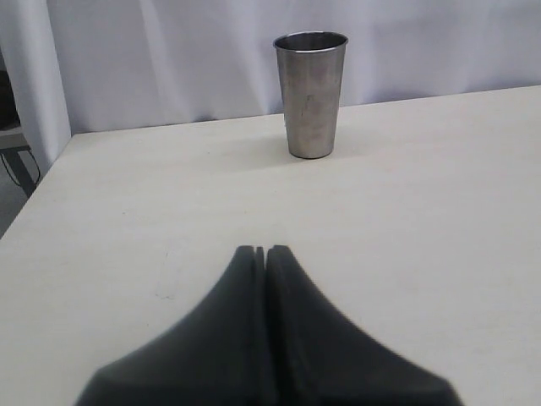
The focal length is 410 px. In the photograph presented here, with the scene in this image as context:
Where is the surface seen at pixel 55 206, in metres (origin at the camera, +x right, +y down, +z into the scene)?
(-0.256, 0.027, 0.503)

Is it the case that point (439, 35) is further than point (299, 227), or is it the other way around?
point (439, 35)

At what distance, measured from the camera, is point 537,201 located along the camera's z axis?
0.430 m

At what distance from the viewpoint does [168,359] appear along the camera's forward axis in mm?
63

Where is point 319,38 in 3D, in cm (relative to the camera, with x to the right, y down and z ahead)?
(6.5, -18.5, 53.2)

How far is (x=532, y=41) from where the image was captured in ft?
2.179

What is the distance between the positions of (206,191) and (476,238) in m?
0.294

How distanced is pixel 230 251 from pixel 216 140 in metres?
0.255

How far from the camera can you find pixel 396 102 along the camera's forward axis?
683 mm

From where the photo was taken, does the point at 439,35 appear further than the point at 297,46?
Yes

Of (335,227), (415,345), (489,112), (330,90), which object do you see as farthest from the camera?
(489,112)

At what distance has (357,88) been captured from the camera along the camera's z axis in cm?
68.1

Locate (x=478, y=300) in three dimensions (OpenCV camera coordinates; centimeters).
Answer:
(16.5, 9.2, 33.0)

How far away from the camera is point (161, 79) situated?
643 millimetres

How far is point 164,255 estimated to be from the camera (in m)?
0.411

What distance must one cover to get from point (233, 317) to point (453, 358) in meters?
0.267

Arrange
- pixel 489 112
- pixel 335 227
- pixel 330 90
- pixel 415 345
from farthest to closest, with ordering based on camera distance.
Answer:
pixel 489 112 → pixel 330 90 → pixel 335 227 → pixel 415 345

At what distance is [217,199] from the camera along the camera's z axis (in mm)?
487

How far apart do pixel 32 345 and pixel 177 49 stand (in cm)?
44.0

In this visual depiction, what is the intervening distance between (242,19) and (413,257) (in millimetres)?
418

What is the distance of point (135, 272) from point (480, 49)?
24.04 inches

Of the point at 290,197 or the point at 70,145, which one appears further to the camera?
the point at 70,145

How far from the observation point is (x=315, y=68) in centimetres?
47.2
